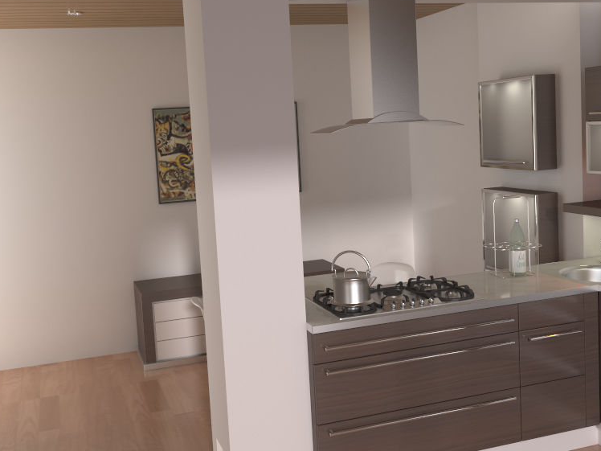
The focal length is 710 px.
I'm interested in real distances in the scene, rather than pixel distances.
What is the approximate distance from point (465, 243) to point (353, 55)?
9.30ft

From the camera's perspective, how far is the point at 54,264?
574cm

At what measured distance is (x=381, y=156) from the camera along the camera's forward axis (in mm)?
6611

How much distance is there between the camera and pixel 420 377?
3490mm

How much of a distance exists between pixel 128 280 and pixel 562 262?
11.2 ft

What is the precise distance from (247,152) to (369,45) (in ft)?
2.66

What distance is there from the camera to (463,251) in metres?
6.02

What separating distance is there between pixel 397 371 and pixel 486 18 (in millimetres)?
2890

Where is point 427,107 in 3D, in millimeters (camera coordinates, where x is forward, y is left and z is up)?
(6312, -1125, 1046)

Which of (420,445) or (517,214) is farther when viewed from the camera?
(517,214)

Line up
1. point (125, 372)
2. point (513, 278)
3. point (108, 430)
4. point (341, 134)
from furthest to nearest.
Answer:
point (341, 134) → point (125, 372) → point (108, 430) → point (513, 278)

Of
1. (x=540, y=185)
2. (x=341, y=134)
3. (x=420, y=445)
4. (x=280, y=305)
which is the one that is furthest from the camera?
(x=341, y=134)

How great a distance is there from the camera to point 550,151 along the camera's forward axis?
4.57m

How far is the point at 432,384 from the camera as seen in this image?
11.5 ft

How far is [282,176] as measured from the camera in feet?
10.6

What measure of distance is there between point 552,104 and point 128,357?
12.4 ft

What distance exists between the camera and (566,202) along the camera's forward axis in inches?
179

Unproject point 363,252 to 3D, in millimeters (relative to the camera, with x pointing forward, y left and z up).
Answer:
(6661, -583, -244)

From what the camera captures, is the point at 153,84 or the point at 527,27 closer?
the point at 527,27

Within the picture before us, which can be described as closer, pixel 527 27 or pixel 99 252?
pixel 527 27

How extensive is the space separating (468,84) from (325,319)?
3.04 m

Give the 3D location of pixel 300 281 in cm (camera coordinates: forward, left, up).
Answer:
(331, 0, -26)

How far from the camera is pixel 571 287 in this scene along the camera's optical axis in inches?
148
